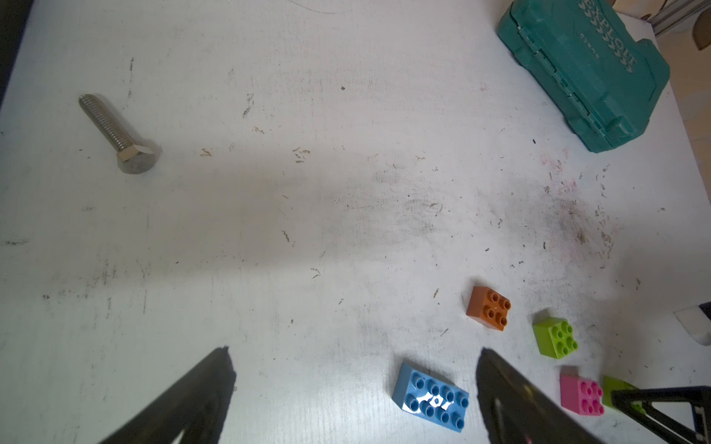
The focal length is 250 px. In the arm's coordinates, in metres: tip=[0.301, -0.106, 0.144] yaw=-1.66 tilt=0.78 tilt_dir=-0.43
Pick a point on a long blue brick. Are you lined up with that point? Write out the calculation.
Long blue brick: pixel (430, 398)
Where the gripper would land if it went straight down: (305, 321)
Error right in the picture ≈ 0.113 m
Error up in the picture ≈ -0.063 m
Picture right, in the arm's axes = (cos(yaw), sin(yaw)) = (cos(-1.66), sin(-1.66)) = (-0.089, -0.996)
Picture up, in the arm's axes = (-sin(yaw), cos(yaw)) = (0.996, -0.089)
Move = error right × picture right + error up × picture up = 0.113 × (-0.089, -0.996) + (-0.063) × (0.996, -0.089) = (-0.073, -0.107) m
Target = tip + move = (0.301, -0.106) + (-0.073, -0.107) = (0.228, -0.213) m
Length of the move = √((-0.073)² + (-0.107)²) = 0.130 m
Lined up (within 0.02 m)? 0.130 ≥ 0.02, so no
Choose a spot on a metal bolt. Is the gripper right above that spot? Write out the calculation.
Metal bolt: pixel (119, 132)
Where the gripper would land if it went straight down: (305, 321)
Error right in the picture ≈ -0.152 m
Error up in the picture ≈ 0.137 m
Picture right, in the arm's axes = (cos(yaw), sin(yaw)) = (cos(-1.66), sin(-1.66)) = (-0.089, -0.996)
Picture up, in the arm's axes = (-sin(yaw), cos(yaw)) = (0.996, -0.089)
Move = error right × picture right + error up × picture up = -0.152 × (-0.089, -0.996) + 0.137 × (0.996, -0.089) = (0.150, 0.139) m
Target = tip + move = (0.301, -0.106) + (0.150, 0.139) = (0.451, 0.033) m
Length of the move = √(0.150² + 0.139²) = 0.205 m
Lined up (within 0.02 m)? 0.205 ≥ 0.02, so no
